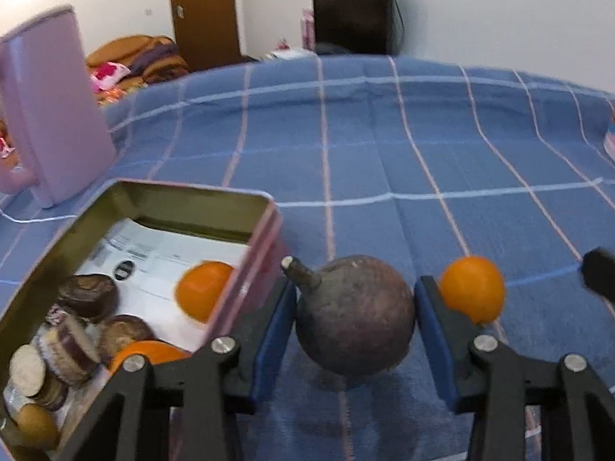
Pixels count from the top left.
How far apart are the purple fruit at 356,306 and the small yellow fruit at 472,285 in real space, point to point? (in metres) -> 0.073 metres
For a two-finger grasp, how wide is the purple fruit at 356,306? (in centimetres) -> 4.2 centimetres
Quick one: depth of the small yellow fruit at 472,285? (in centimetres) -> 14.4 centimetres
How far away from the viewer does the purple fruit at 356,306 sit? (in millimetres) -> 100 millimetres
